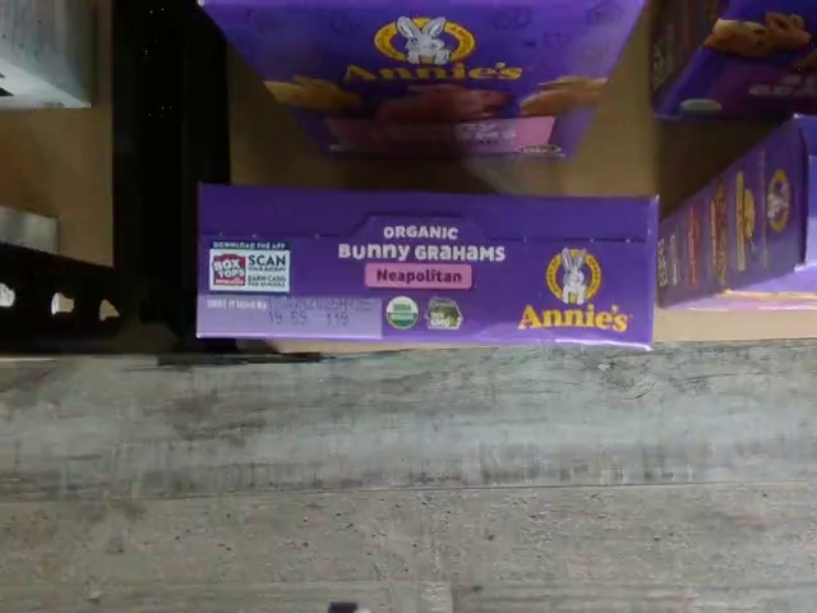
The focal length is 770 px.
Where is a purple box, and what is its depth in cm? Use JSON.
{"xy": [389, 267], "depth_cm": 22.7}
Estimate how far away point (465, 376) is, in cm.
49.6
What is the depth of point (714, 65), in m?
0.343
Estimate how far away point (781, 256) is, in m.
0.236
